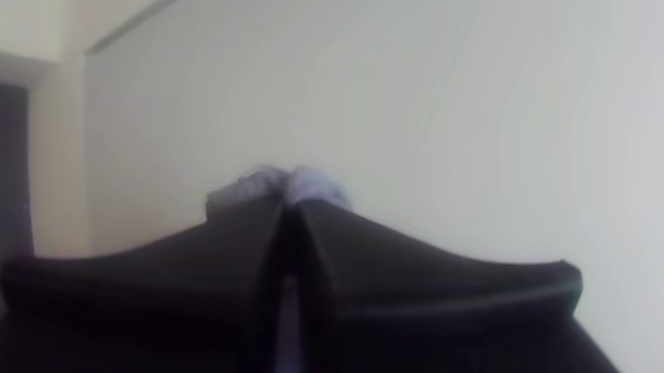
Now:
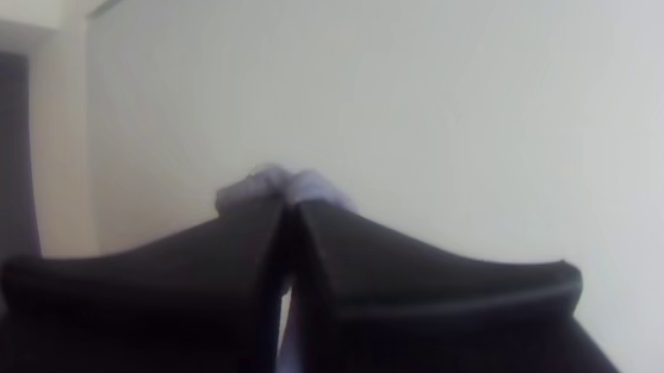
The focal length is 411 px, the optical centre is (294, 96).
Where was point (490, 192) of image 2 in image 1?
[482, 229]
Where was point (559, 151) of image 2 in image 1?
[551, 187]
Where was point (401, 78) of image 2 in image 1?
[392, 117]
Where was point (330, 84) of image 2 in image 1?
[323, 123]
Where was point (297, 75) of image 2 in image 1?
[291, 115]
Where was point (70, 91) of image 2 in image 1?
[70, 124]
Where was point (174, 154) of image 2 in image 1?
[171, 190]
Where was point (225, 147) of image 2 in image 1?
[221, 185]
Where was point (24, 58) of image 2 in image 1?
[24, 91]
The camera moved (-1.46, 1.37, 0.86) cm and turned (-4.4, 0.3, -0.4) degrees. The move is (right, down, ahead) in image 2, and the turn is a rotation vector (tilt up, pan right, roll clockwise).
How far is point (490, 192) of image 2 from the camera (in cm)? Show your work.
Same point in image 1: (482, 229)
Lens distortion: too large to triangulate
Depth ~ 52.0 cm
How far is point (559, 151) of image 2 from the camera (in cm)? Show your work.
Same point in image 1: (551, 187)
Lens distortion: too large to triangulate
Depth ~ 47.0 cm
